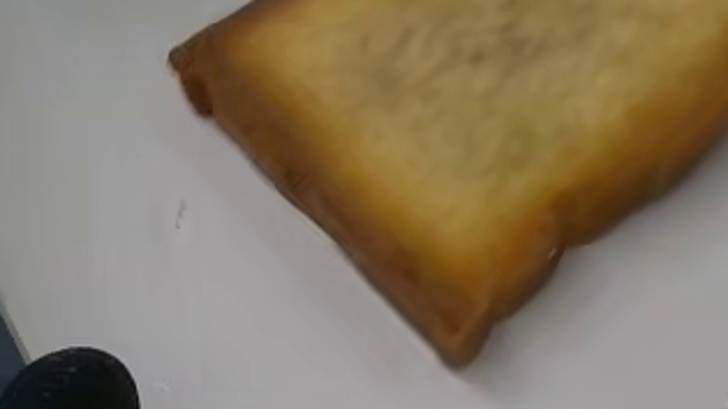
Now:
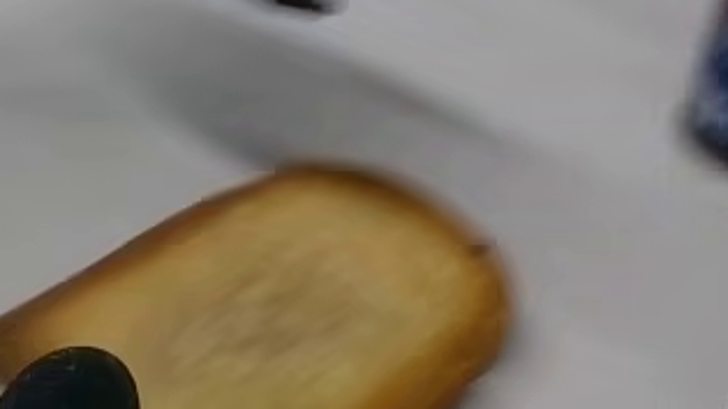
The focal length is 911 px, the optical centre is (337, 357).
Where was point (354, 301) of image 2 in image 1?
[613, 7]
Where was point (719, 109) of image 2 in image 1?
out of view
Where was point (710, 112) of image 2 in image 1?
out of view
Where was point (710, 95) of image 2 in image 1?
out of view
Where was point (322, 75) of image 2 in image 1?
out of view
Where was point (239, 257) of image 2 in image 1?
out of view
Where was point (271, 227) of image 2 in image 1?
out of view
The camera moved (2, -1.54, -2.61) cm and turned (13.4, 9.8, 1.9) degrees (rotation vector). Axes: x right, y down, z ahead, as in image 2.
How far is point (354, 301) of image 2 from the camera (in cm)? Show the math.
Same point in image 1: (613, 7)
Lens distortion: small
With the camera's turn undone = (613, 7) rotated by (-13.4, -9.8, -1.9) degrees = (431, 237)
Parallax in x = 431 - 354 = 77 px
Pixels from centre = 431 - 337 = 94 px
Depth = (focal length * move right - pixels from centre * move ahead) / parallax = (911 * 2 - 94 * (-2.61)) / 77 = (1822 - (-245.34)) / 77 = 2067.34 / 77 = 26.8 cm
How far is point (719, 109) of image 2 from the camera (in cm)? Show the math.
Same point in image 1: out of view, so can't triangulate
Estimated depth ~ 32.2 cm
